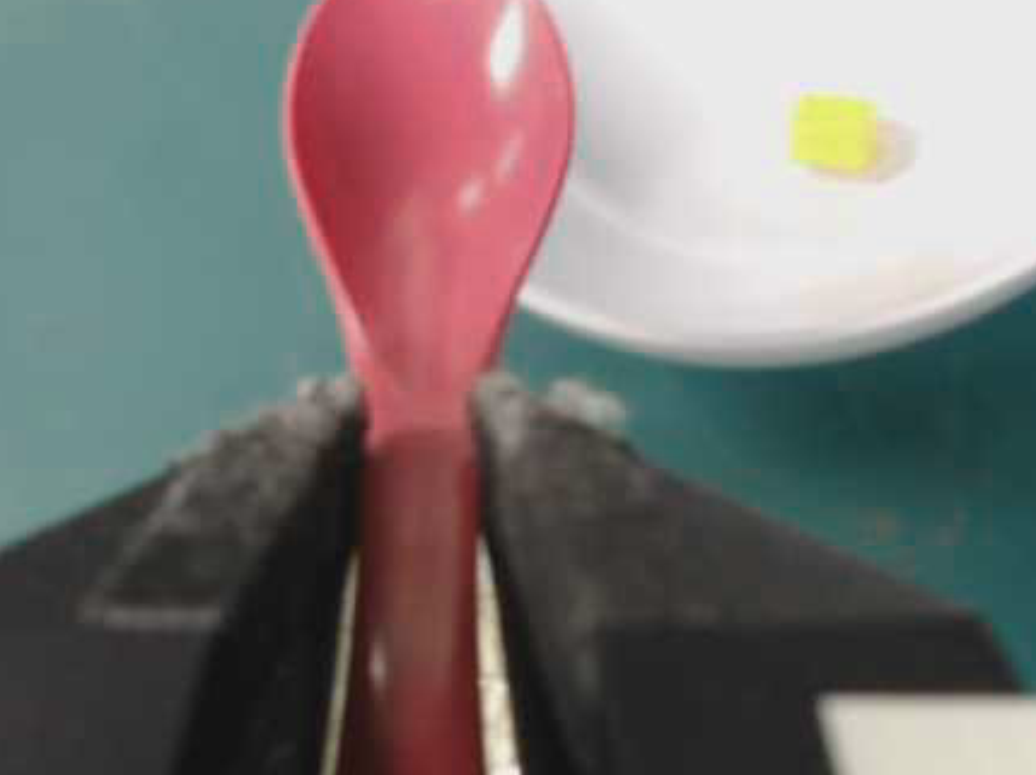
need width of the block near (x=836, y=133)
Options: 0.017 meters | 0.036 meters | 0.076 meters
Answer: 0.017 meters
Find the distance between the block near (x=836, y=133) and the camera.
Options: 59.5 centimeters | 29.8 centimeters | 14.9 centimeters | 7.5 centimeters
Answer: 29.8 centimeters
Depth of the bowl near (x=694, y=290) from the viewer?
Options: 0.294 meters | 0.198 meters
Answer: 0.294 meters
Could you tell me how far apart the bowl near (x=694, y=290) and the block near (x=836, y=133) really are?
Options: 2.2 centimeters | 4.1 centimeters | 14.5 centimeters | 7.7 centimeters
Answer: 4.1 centimeters
